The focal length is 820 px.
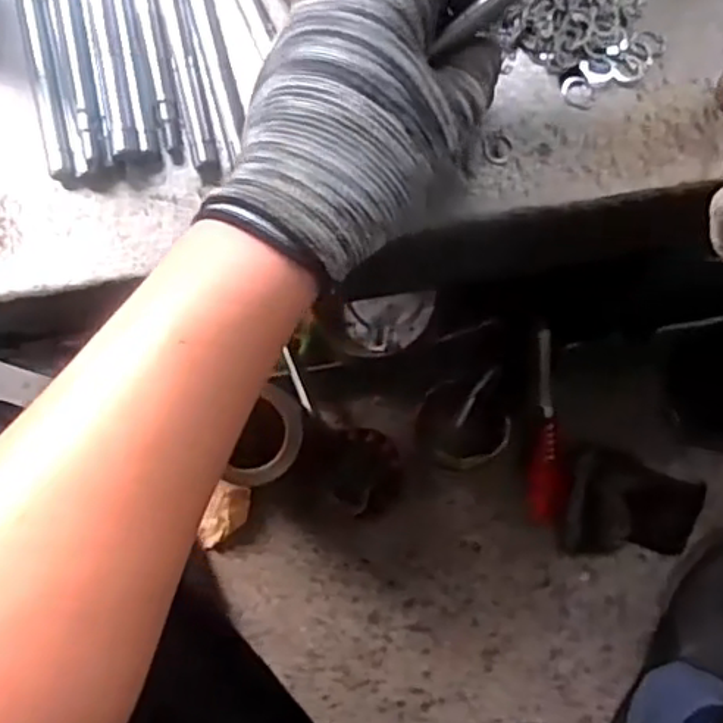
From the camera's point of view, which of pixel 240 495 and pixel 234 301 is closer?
pixel 234 301

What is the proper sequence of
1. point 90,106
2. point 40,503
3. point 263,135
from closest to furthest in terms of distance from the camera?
point 40,503 < point 263,135 < point 90,106

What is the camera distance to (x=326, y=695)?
767 millimetres

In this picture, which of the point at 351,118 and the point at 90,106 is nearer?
the point at 351,118

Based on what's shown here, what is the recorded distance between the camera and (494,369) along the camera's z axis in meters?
0.797

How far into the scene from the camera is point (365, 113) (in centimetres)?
29.1

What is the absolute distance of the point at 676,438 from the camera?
810 millimetres

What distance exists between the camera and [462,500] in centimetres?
81.2

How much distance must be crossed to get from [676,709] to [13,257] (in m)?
0.608

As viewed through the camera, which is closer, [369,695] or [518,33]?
[518,33]

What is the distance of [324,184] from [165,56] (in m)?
0.145

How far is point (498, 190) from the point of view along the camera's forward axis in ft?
1.255

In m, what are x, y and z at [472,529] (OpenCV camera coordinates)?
(0.108, 0.164, 0.806)

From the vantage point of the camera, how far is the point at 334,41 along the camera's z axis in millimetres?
294

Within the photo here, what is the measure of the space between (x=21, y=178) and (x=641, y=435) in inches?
25.04

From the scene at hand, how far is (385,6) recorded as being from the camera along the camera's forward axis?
0.292 meters

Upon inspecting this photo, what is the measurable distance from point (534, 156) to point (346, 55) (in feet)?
0.413

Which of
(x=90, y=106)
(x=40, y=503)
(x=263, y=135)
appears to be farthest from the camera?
(x=90, y=106)

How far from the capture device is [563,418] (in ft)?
2.709

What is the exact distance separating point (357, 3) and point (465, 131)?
63 mm

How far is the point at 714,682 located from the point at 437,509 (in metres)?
0.280

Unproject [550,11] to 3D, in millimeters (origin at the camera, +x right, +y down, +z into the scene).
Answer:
(87, -163, 382)

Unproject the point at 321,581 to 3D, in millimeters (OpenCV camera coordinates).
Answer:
(-39, 211, 787)
